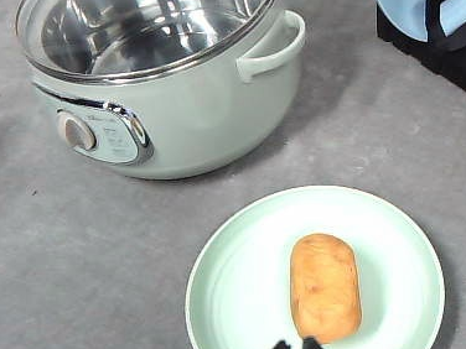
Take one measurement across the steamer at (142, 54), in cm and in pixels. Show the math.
True span ≈ 23.0 cm
Edge pixels: (26, 54), (300, 54)
Span in pixels = 300 − 26 = 274 px
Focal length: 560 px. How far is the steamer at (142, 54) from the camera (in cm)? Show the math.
Distance = focal length × true span / span in pixels = 560 × 23.0 / 274 = 47.0 cm
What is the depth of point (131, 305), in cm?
47.4
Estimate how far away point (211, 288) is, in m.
0.456
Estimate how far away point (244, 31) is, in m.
0.452
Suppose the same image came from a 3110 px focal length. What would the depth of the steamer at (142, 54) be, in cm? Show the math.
Distance = focal length × true span / span in pixels = 3110 × 23.0 / 274 = 261.1 cm
